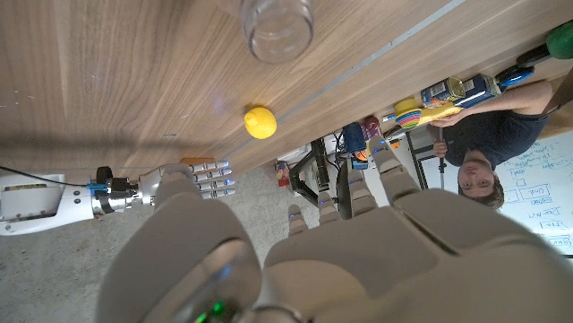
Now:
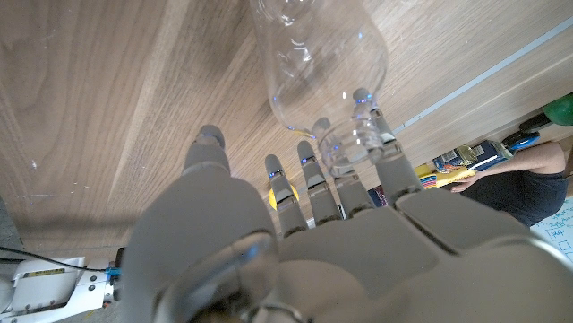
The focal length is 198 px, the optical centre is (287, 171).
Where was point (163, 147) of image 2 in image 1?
[109, 51]
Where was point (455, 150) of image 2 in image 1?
[445, 82]
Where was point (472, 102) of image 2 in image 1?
[470, 19]
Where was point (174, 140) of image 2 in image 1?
[119, 41]
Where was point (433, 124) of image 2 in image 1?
[424, 45]
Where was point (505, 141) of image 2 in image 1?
[498, 76]
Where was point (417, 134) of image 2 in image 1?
[406, 57]
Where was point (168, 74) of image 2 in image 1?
out of view
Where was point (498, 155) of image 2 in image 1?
[486, 91]
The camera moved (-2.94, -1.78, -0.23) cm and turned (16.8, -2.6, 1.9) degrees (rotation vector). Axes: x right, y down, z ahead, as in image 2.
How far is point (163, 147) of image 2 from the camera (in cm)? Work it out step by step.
Same point in image 1: (109, 51)
Lens distortion: small, but non-square pixels can throw off triangulation
Depth by eye ≈ 25.7 cm
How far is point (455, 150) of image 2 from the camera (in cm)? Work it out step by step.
Same point in image 1: (445, 82)
Lens distortion: small, but non-square pixels can throw off triangulation
Depth by eye ≈ 60.4 cm
